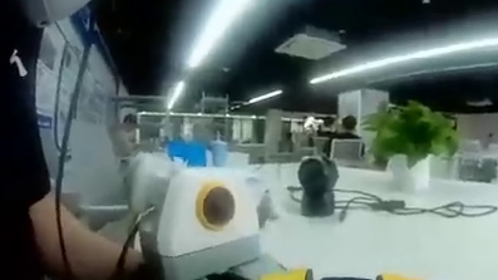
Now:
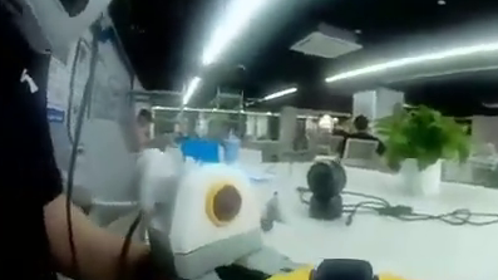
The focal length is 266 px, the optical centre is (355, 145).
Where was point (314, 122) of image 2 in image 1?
[299, 124]
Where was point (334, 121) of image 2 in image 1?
[318, 122]
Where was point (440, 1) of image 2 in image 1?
[425, 0]
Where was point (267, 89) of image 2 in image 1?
[252, 92]
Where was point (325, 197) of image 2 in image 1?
[317, 194]
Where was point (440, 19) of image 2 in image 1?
[426, 18]
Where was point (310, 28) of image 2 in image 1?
[295, 29]
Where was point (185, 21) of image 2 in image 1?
[170, 24]
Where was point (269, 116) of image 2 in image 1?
[254, 119]
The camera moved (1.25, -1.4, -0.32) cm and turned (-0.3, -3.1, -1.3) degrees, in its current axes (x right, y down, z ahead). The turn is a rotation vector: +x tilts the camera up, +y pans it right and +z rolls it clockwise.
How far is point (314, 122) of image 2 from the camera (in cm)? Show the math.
Match in image 1: (299, 124)
Lens distortion: small
With the camera's turn undone = (299, 124) rotated by (0.3, 3.1, 1.3) degrees = (314, 122)
Disparity in x = 314 - 314 = 0 px, too small to triangulate
Estimated depth ≈ 525.0 cm
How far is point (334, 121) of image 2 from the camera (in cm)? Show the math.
Match in image 1: (318, 122)
Lens distortion: small
With the camera's turn undone = (318, 122) rotated by (0.3, 3.1, 1.3) degrees = (333, 120)
Disparity in x = 333 - 334 = -1 px, too small to triangulate
Estimated depth ≈ 528.2 cm
